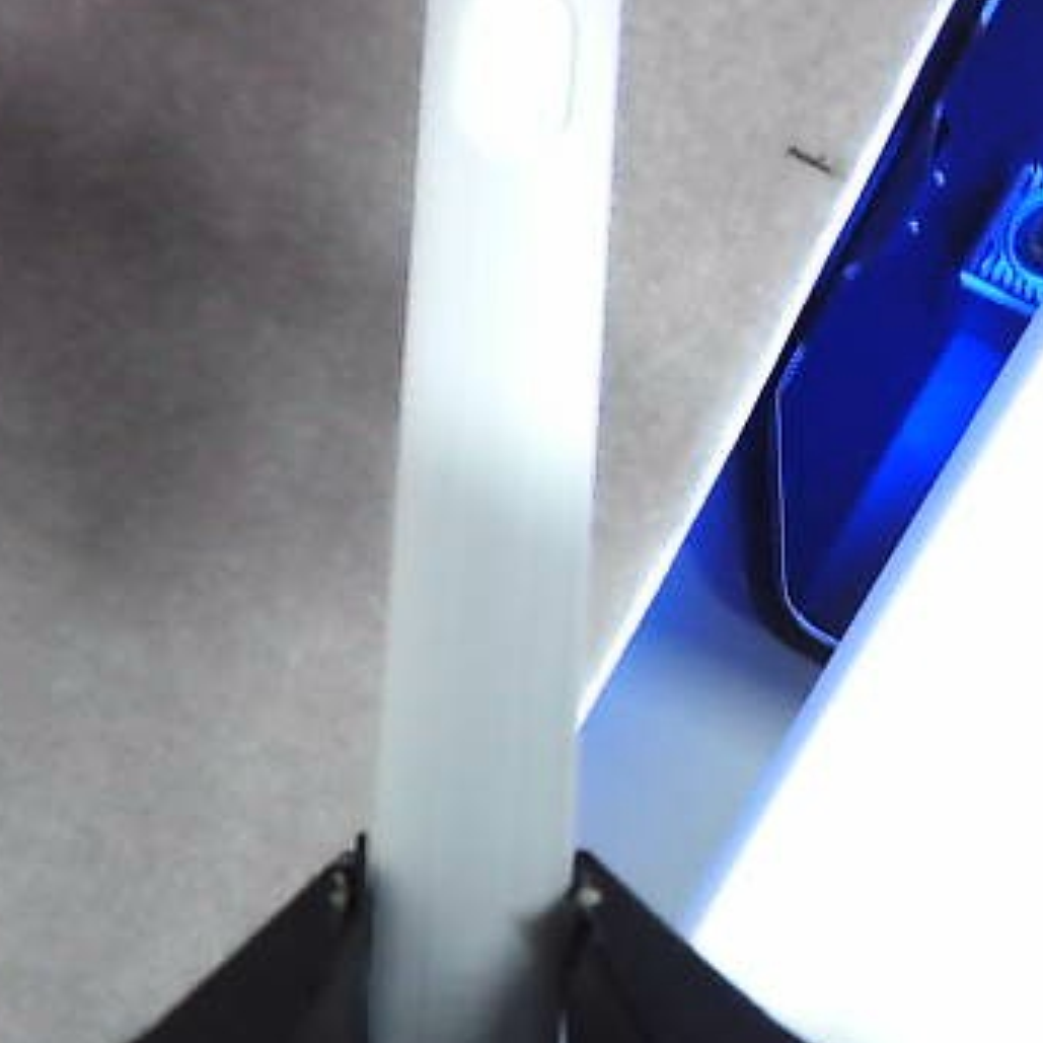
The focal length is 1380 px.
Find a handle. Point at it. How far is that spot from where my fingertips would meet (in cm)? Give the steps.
Where the fingertips would meet: pixel (463, 901), depth ≈ 13.3 cm
Handle: pixel (488, 561), depth ≈ 11.5 cm
Ahead = object depth - fingertip depth = 11.5 - 13.3 = -1.8 cm
Right of the fingertips ≈ 0.2 cm
Down from the fingertips ≈ -3.2 cm
Total distance = √(ahead² + right² + down²) = √((-1.8)² + 0.2² + (-3.2)²) = 3.7 cm
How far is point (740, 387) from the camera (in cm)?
24.3
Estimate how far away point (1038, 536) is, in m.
0.243
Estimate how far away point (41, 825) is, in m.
0.275
